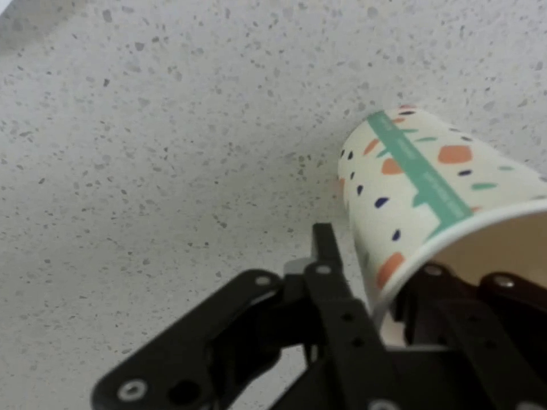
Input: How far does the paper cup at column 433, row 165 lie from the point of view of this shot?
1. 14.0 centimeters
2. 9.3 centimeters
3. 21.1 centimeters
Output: 1
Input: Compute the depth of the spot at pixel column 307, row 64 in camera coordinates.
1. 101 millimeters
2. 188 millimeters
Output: 2
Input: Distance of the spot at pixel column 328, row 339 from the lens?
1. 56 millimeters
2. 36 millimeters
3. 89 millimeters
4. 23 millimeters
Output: 3
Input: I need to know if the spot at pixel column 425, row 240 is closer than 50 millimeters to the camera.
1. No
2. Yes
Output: 1
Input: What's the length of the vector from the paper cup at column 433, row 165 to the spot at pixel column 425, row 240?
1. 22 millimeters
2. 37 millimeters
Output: 2
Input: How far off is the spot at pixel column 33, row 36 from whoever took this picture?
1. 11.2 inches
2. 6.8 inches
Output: 2
